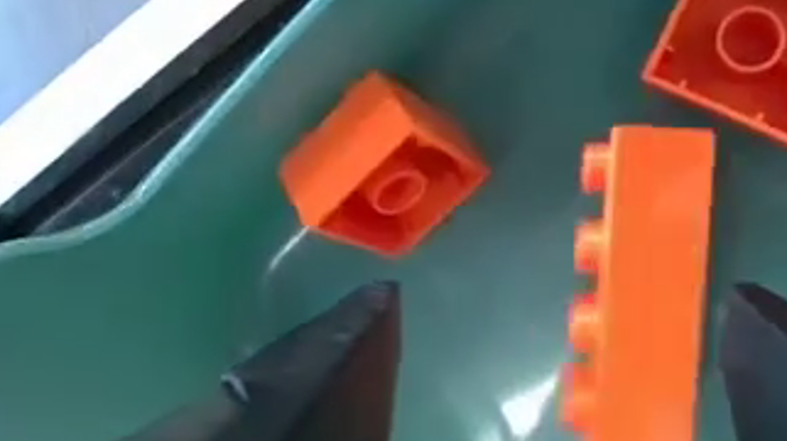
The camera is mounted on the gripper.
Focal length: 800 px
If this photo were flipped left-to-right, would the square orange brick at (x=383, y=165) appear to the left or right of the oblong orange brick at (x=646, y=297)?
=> Right.
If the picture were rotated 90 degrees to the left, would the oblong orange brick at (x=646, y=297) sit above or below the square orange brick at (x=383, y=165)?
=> Above.
